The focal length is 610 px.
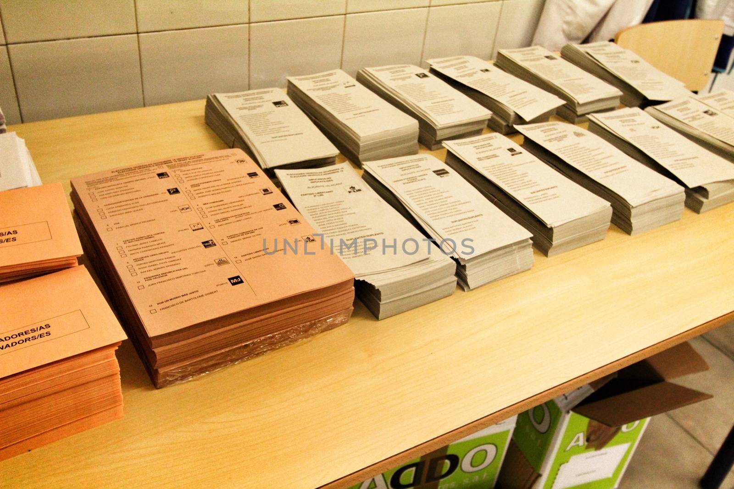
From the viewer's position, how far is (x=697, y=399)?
1.35 metres

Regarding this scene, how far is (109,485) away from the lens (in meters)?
0.67

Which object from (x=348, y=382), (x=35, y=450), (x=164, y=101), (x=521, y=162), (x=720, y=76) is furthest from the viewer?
(x=720, y=76)

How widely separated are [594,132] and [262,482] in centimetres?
115

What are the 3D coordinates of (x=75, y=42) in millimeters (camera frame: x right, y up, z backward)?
(-612, 426, -1293)

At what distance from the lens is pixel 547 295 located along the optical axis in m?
1.03

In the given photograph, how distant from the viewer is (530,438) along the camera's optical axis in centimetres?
147

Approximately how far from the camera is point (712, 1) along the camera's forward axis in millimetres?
2223

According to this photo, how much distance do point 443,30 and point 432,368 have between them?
1262 mm

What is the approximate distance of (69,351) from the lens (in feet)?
2.16

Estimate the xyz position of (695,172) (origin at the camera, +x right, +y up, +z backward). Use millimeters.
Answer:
(694, 152, -1299)

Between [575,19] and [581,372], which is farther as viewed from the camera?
[575,19]

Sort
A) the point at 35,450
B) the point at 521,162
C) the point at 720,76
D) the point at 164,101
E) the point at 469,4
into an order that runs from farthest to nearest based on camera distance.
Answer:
the point at 720,76
the point at 469,4
the point at 164,101
the point at 521,162
the point at 35,450

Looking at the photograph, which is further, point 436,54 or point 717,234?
point 436,54

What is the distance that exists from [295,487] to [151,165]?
0.58m

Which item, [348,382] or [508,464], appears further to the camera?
[508,464]

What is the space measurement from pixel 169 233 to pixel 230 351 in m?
0.19

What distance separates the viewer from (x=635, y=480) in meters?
1.72

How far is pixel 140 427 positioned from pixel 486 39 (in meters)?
1.62

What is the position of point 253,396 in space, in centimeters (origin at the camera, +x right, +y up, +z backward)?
(-15, -20, -79)

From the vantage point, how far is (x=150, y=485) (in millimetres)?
670

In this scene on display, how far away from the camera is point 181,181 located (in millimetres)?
986

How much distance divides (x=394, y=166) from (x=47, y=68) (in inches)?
30.2
